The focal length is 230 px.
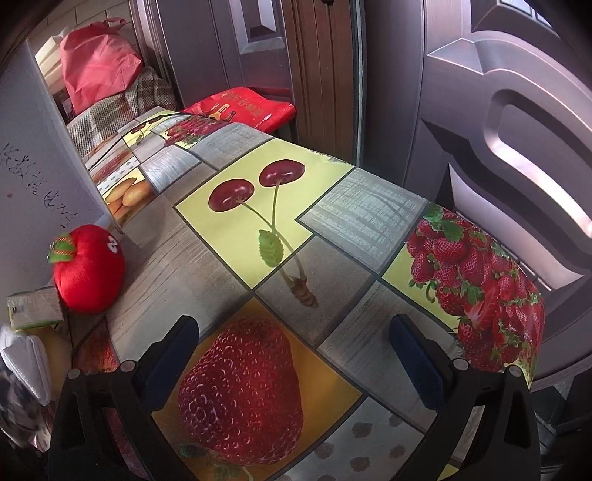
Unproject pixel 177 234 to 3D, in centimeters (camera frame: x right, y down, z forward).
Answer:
(-9.2, -1.3, 16.5)

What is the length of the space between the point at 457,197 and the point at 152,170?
502mm

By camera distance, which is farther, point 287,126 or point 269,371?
point 287,126

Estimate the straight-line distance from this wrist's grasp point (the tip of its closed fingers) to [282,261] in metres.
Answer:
0.032

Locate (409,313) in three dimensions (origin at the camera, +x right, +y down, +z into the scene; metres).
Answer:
(0.062, 0.034, 0.108)

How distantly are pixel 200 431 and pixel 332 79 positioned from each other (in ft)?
1.250

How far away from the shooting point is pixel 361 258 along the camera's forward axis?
0.131 metres

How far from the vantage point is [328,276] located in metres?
0.129

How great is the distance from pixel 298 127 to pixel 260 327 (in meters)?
0.367

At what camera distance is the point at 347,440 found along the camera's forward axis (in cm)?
7.9

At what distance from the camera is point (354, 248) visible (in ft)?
0.444

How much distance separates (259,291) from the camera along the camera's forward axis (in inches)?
5.10

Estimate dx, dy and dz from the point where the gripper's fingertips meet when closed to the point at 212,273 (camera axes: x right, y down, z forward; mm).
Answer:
(-53, -22, 10)

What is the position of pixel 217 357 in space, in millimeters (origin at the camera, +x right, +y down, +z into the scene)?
(-41, 58, 109)

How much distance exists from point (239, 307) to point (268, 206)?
0.078m

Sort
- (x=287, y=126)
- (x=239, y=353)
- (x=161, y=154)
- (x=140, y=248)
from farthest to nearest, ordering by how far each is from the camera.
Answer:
(x=287, y=126), (x=161, y=154), (x=140, y=248), (x=239, y=353)

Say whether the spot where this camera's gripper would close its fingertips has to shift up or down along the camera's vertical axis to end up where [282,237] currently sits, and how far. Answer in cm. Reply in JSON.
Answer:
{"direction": "up", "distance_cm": 4.5}

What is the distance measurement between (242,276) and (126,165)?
0.307m

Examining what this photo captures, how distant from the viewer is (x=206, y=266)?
14.3cm

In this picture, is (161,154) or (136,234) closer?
(136,234)

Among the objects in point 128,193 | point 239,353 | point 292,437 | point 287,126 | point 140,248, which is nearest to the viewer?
point 292,437

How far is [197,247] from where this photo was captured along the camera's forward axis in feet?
0.506

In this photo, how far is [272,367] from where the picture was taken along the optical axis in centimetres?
10.5

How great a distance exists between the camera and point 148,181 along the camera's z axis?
0.221 meters

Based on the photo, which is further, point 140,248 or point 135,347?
point 140,248

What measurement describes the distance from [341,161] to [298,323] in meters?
0.139

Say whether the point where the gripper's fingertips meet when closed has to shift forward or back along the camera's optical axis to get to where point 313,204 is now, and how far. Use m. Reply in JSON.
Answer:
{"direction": "forward", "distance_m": 0.031}
